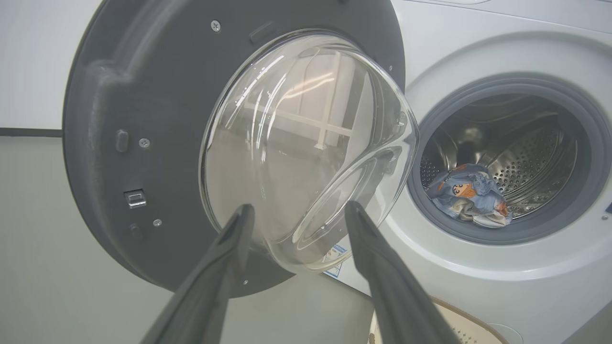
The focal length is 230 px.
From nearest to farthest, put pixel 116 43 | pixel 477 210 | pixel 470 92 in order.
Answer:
pixel 116 43 < pixel 470 92 < pixel 477 210

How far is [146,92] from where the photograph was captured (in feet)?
0.518

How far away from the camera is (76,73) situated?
0.468ft

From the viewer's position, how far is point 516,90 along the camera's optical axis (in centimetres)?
38.2

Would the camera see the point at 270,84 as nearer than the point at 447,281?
Yes

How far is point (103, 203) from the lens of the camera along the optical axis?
165 mm

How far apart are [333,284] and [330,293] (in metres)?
0.032

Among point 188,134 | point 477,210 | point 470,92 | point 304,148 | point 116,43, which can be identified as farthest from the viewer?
point 477,210

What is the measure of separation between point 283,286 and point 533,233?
0.592m

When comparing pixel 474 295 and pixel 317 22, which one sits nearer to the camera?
pixel 317 22

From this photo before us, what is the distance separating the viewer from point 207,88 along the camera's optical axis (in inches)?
7.33

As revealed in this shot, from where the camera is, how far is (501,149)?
0.699 metres

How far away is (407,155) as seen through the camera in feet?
1.073

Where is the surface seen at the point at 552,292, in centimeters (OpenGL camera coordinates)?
(49.9, -21.8, -44.7)

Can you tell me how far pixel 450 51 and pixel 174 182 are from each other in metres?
0.467

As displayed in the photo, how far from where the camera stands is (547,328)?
0.477m

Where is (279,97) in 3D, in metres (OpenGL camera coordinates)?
(-0.024, 0.079, -0.212)

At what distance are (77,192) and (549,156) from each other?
0.997 metres

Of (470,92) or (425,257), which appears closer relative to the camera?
(470,92)

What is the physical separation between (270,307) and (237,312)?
3.28 inches

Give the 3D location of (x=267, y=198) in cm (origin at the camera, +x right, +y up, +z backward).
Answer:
(-3.7, -1.3, -22.2)

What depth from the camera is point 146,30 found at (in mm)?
150

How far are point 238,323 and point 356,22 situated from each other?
0.636 meters
